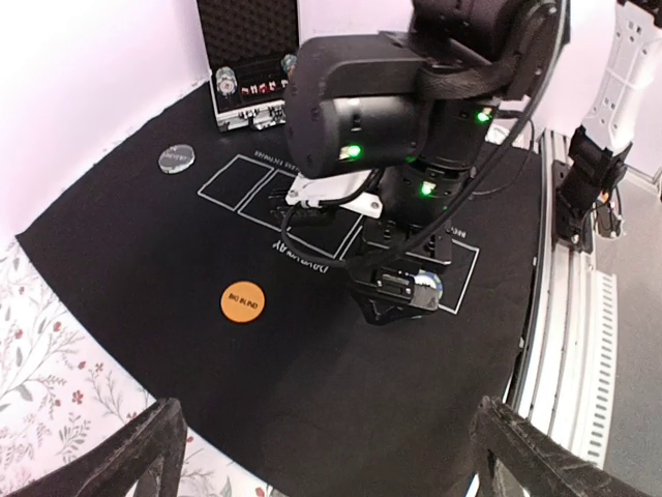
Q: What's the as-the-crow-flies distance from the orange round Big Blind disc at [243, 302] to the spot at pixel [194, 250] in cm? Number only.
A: 10.3
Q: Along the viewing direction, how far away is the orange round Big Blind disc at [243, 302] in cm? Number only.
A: 37.6
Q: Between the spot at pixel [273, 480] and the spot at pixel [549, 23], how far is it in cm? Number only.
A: 37.7
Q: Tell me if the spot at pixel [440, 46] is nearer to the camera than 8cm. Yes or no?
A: no
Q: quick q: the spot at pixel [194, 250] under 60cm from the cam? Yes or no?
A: yes
